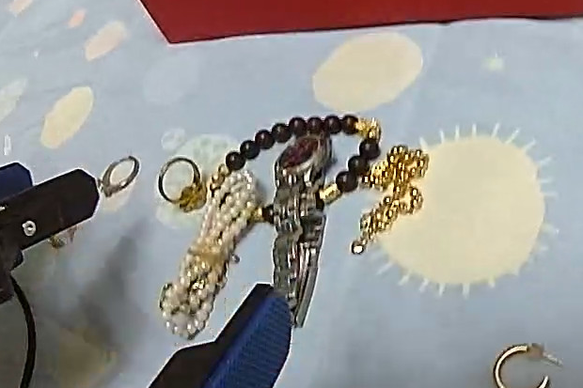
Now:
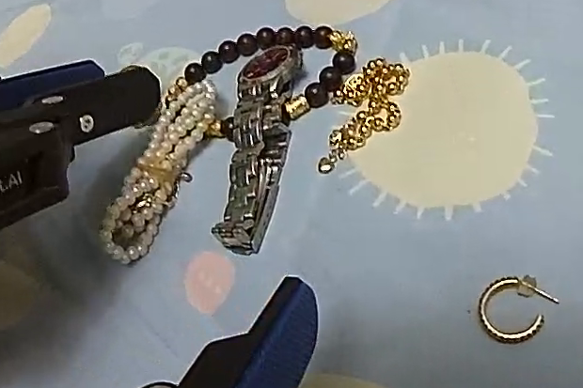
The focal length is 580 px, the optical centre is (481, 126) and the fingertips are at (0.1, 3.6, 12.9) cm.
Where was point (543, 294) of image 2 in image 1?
[550, 358]
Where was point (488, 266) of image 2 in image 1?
[501, 335]
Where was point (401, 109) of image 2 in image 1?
[422, 193]
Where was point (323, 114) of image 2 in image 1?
[352, 199]
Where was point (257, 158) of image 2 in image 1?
[297, 242]
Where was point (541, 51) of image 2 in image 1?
[547, 131]
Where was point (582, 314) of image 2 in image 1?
out of view
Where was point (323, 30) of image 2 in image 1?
[349, 118]
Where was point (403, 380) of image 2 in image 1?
out of view
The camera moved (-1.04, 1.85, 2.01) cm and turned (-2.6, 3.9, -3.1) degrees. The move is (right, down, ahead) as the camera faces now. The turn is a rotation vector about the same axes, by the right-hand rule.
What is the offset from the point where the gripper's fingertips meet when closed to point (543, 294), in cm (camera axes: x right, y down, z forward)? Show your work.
In image 1: (550, 358)
Lens distortion: large, but it mostly cancels out here
With the camera's turn undone = (550, 358) rotated by (2.6, -3.9, 3.1) degrees = (498, 329)
Shift in x = 498 - 543 = -45 px
Pixels from centre = 498 - 481 = 17 px
Depth = (focal length · move right - pixels from centre · move ahead) / shift = (580 · (-1.04) - 17 · 2.01) / (-45) = (-603.2 - 34.17) / (-45) = -637.37 / (-45) = 14.2 cm
Right of the camera ≈ 1.6 cm
Down from the camera ≈ 4.3 cm
From the fingertips = (right, down, depth) - fingertips = (1.6, 4.3, 14.2) - (0.1, 3.6, 12.9) = (1.5, 0.7, 1.3) cm
Would the fingertips close on that exact spot? maybe
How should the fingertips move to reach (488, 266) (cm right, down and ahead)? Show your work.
In image 1: (501, 335)
Lens distortion: too large to triangulate
Depth by eye ≈ 15.1 cm
Right of the camera = (x - centre x) · depth / focal length = (488 - 481) · 15.1 / 580 = 0.2 cm
Down from the camera = (y - centre y) · depth / focal length = (266 - 126) · 15.1 / 580 = 3.6 cm
From the fingertips = (right, down, depth) - fingertips = (0.2, 3.6, 15.1) - (0.1, 3.6, 12.9) = (0.1, 0.0, 2.2) cm
Would the fingertips close on that exact spot? no
